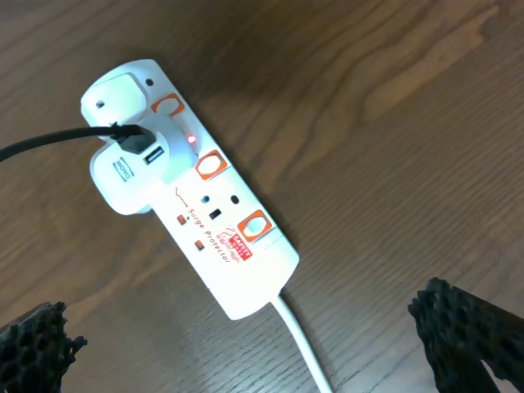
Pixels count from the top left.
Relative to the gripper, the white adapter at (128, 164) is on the left.
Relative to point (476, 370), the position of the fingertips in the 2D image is higher.
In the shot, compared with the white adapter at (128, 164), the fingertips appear lower.
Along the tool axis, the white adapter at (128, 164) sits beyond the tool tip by 0.144 m.
